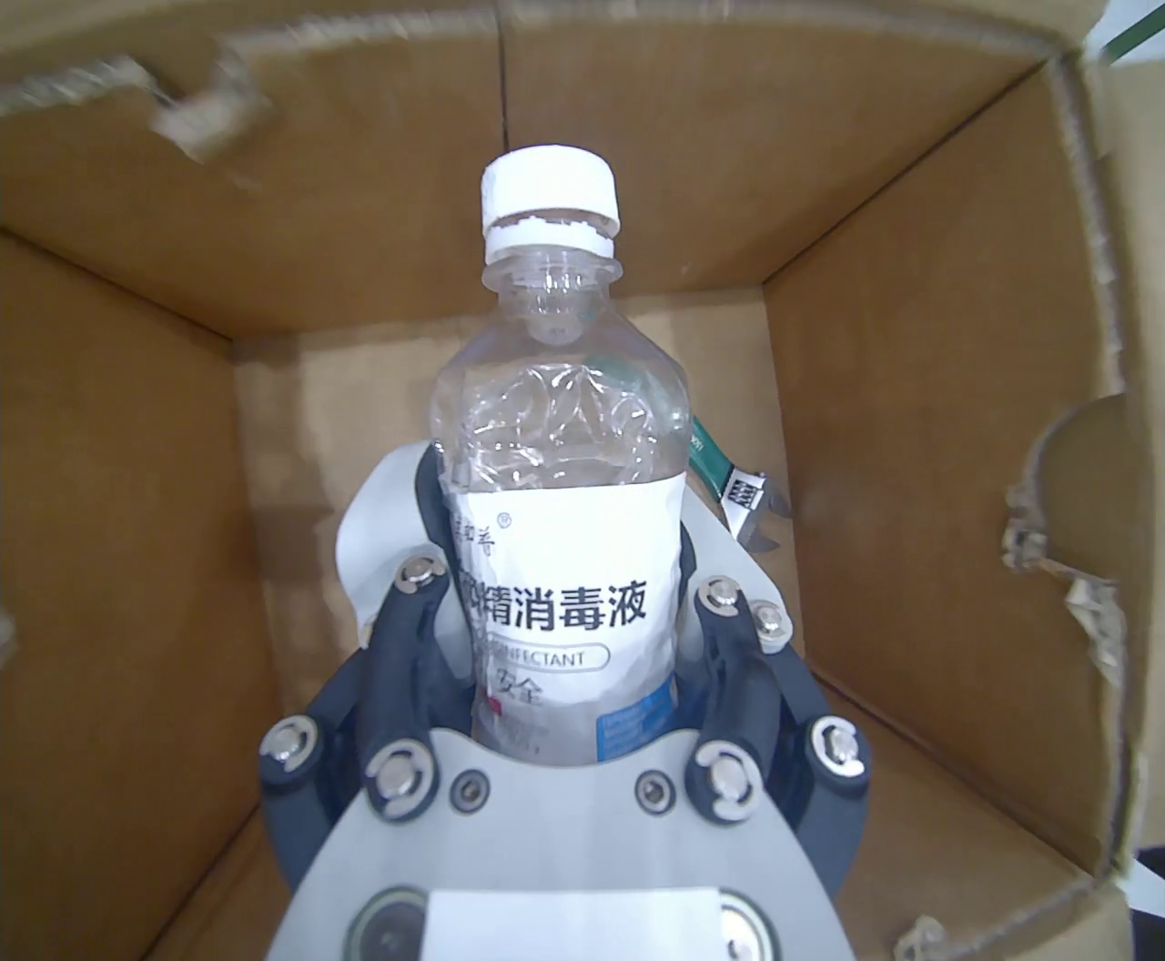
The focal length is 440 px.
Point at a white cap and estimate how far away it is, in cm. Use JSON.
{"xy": [531, 178], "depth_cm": 8.6}
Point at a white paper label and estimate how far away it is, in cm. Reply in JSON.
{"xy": [588, 599], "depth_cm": 8.5}
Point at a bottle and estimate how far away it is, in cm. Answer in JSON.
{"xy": [560, 419], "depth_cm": 7.9}
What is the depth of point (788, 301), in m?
0.267
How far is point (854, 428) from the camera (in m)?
0.234
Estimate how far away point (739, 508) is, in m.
0.263
